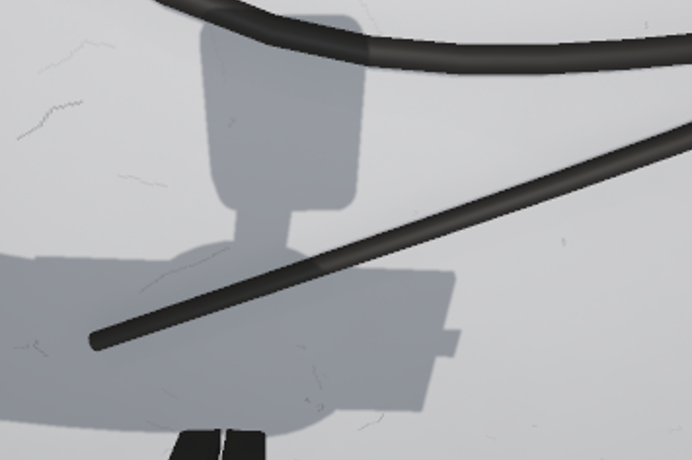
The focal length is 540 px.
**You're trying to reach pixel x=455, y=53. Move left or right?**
right

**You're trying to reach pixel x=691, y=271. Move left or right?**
right

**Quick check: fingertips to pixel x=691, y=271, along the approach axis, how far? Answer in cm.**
approximately 6.9 cm

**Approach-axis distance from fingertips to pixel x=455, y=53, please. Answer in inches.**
approximately 1.7 in

